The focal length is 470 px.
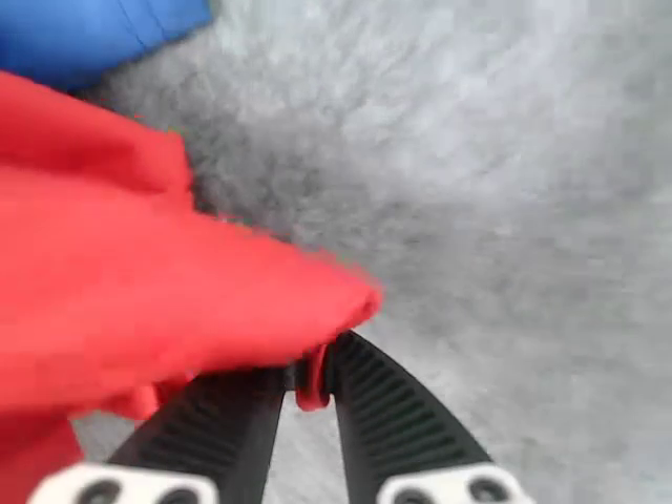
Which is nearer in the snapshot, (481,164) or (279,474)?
(481,164)

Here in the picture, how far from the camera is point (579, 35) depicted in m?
0.119

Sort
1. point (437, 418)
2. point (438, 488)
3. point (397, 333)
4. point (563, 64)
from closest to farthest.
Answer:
1. point (438, 488)
2. point (437, 418)
3. point (563, 64)
4. point (397, 333)

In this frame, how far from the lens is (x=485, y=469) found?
0.252ft

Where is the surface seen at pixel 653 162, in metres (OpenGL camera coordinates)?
(0.086, 0.025, -0.133)

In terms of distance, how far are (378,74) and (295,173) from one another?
3.5cm

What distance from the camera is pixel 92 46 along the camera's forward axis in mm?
113

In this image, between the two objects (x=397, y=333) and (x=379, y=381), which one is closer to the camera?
(x=379, y=381)

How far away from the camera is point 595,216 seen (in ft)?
0.460

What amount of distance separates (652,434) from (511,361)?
0.065 meters

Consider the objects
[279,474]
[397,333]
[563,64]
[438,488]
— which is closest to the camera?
[438,488]

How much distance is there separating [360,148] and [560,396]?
112 millimetres

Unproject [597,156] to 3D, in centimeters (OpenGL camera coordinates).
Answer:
(7.0, 2.7, -13.3)

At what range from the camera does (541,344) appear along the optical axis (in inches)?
6.20

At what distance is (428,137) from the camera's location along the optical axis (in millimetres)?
130

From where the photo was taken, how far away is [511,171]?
0.440 feet

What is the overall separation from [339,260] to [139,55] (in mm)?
76

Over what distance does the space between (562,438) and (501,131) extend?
11.6cm

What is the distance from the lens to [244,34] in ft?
0.388

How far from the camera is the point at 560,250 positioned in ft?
0.474

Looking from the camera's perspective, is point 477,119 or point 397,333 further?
point 397,333

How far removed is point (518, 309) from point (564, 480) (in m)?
0.080

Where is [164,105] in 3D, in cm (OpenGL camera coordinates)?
(-4.8, 3.9, -12.5)
